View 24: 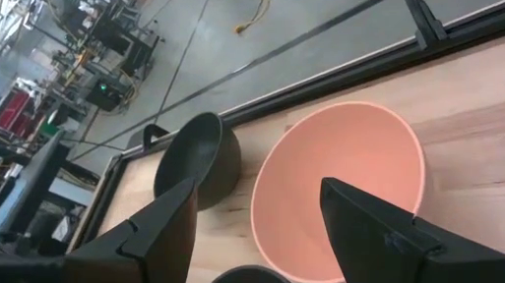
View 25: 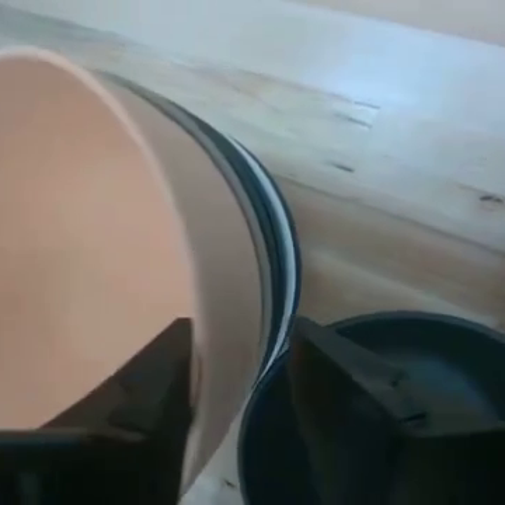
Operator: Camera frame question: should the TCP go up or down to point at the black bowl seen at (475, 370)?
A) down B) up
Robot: A) down
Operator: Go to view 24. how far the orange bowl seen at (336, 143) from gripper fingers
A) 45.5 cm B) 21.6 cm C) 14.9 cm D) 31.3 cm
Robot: B) 21.6 cm
